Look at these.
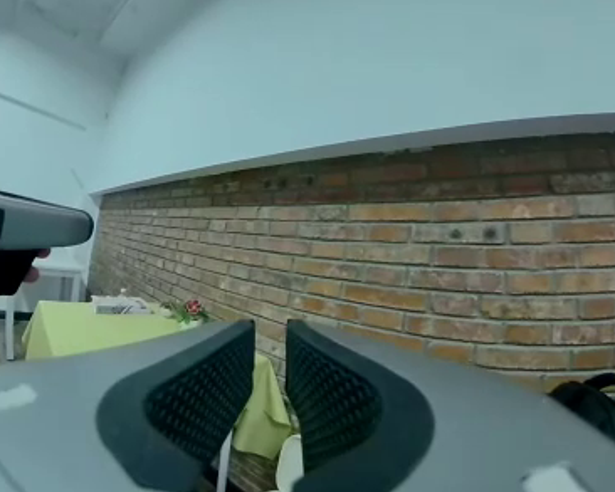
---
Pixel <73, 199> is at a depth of one hundred ninety-two centimetres.
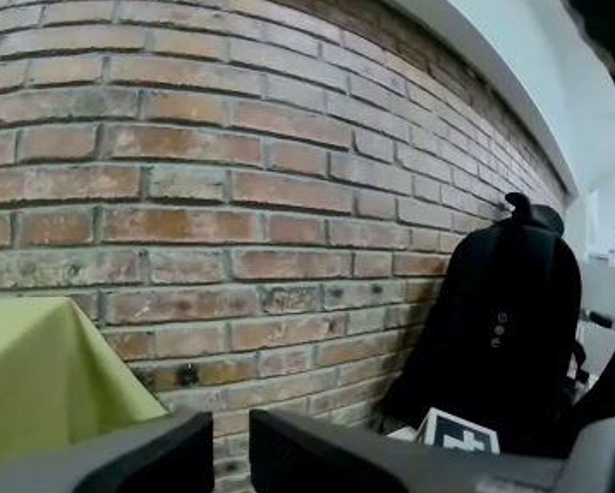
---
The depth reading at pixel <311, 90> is forty-five centimetres.
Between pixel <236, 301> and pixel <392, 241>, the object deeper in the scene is pixel <392, 241>.
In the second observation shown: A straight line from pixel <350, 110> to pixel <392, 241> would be twenty-seven centimetres long.
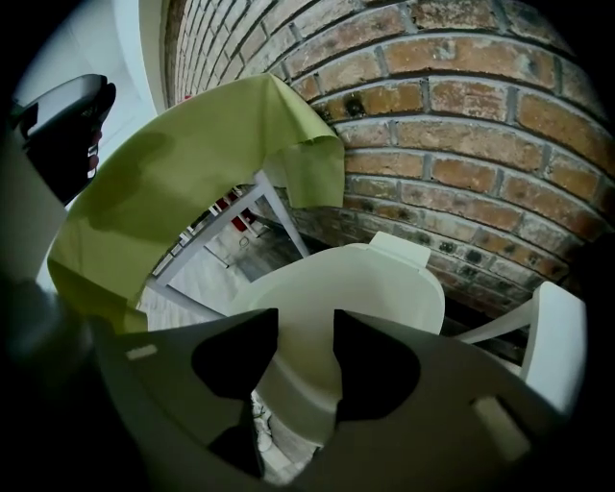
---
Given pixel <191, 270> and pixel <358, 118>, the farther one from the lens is pixel <191, 270>.
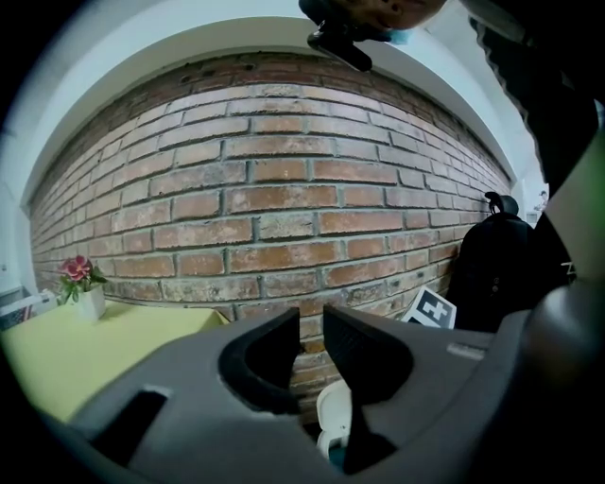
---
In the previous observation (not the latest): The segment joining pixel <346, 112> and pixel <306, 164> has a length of fifteen centimetres.
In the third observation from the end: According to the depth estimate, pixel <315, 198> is forty-six centimetres from the camera.
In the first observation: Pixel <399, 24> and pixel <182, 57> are one hundred forty-one centimetres apart.
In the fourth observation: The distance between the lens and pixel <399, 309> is thirty-five centimetres.
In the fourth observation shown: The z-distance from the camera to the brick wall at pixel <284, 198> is twenty-seven centimetres.
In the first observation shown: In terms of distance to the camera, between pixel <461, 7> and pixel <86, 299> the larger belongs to pixel <86, 299>.
